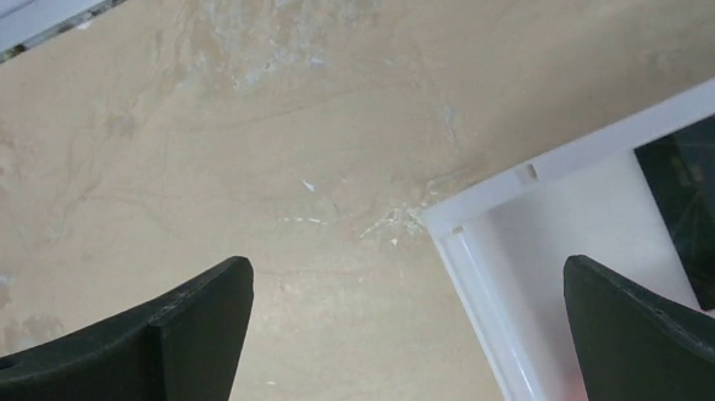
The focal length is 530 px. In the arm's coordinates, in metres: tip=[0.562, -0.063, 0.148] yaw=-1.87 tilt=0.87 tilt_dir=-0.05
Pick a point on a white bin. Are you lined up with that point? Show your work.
White bin: at (563, 207)
Spot straight below the gripper: (466, 233)
Gap right in the image ≈ 0.041 m
Gap up in the image ≈ 0.010 m
Image right, in the arm's axes = (cos(yaw), sin(yaw)) = (cos(-1.87), sin(-1.87)) = (-0.295, -0.956)
Image up, in the arm's axes = (-sin(yaw), cos(yaw)) = (0.956, -0.295)
Move = gap right · image right + gap up · image up = 0.041 · (-0.295, -0.956) + 0.010 · (0.956, -0.295) = (-0.003, -0.042) m
Target = tip + move = (0.562, -0.063) + (-0.003, -0.042) = (0.559, -0.105) m
Distance to move = √((-0.003)² + (-0.042)²) = 0.042 m
Lined up (within 0.02 m)? 0.042 ≥ 0.02, so no
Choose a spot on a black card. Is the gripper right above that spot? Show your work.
Black card: at (713, 168)
Spot straight below the gripper: (466, 233)
Gap right in the image ≈ 0.107 m
Gap up in the image ≈ 0.029 m
Image right, in the arm's axes = (cos(yaw), sin(yaw)) = (cos(-1.87), sin(-1.87)) = (-0.295, -0.956)
Image up, in the arm's axes = (-sin(yaw), cos(yaw)) = (0.956, -0.295)
Move = gap right · image right + gap up · image up = 0.107 · (-0.295, -0.956) + 0.029 · (0.956, -0.295) = (-0.004, -0.111) m
Target = tip + move = (0.562, -0.063) + (-0.004, -0.111) = (0.558, -0.174) m
Distance to move = √((-0.004)² + (-0.111)²) = 0.111 m
Lined up (within 0.02 m)? 0.111 ≥ 0.02, so no
